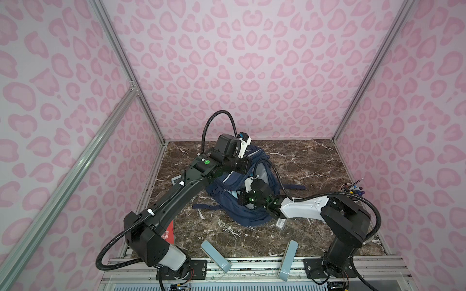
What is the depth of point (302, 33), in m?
0.806
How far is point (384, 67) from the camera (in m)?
0.851
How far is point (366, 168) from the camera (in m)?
0.992
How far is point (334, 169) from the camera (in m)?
1.069
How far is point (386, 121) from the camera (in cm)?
84.6
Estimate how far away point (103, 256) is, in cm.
37.1
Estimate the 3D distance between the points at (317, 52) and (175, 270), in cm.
108.8
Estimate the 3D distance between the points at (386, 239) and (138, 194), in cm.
127.9
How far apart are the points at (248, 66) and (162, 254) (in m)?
0.863
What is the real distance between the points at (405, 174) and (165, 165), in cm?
119.9
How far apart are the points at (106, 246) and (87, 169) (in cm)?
39.4
